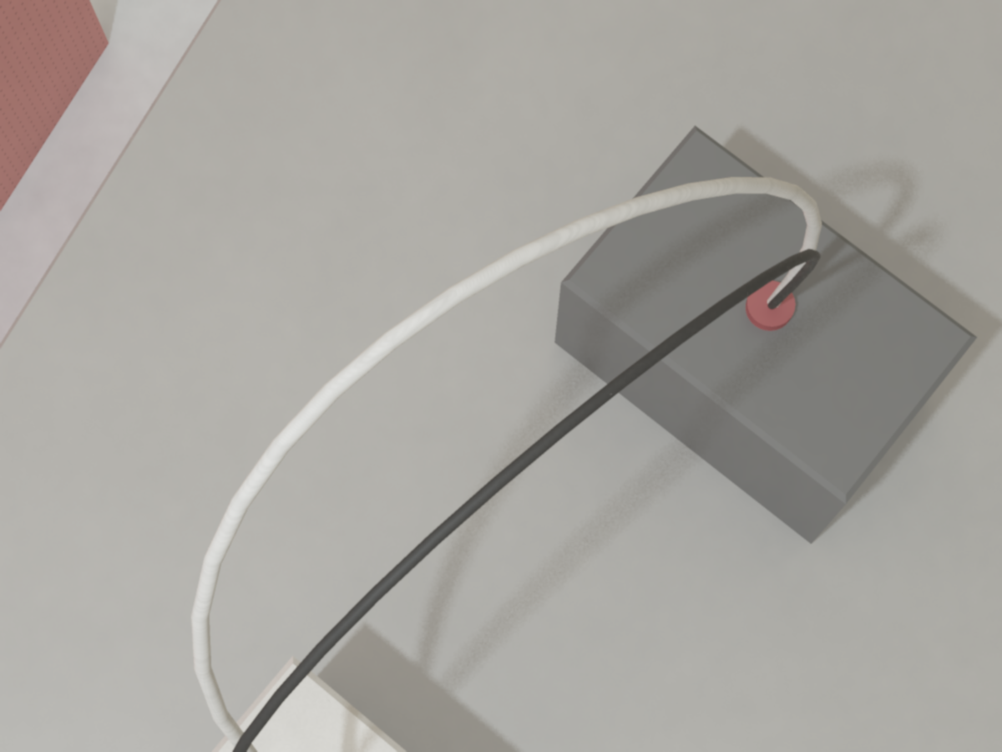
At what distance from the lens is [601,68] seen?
774 mm

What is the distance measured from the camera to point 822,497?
0.664 m

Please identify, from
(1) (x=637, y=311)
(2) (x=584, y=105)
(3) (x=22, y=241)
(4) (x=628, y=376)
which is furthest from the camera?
(3) (x=22, y=241)

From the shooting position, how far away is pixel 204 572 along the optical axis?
46.1cm

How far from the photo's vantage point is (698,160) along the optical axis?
681mm

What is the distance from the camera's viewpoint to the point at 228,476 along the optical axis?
0.730m

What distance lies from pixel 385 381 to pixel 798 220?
0.556ft

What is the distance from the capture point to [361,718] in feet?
2.082

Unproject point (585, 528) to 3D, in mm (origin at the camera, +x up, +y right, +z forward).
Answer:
(-56, 31, 726)

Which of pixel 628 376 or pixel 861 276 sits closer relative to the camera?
pixel 628 376

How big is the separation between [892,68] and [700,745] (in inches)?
10.88

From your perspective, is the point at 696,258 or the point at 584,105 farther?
the point at 584,105

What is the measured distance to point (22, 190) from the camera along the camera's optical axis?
1587 millimetres

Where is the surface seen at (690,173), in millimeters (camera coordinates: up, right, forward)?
(70, 66, 679)

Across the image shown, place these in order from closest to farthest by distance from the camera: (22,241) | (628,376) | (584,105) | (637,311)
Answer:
(628,376) → (637,311) → (584,105) → (22,241)

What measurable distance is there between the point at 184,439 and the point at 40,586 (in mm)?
75

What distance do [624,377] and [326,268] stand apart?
33.5cm

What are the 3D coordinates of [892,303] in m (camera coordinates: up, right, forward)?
(0.025, 0.133, 0.667)

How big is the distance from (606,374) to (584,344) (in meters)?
0.019

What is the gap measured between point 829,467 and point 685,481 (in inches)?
3.48

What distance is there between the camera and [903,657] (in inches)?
28.09

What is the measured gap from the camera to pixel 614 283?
66.9 centimetres

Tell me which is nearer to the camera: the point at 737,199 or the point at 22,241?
the point at 737,199
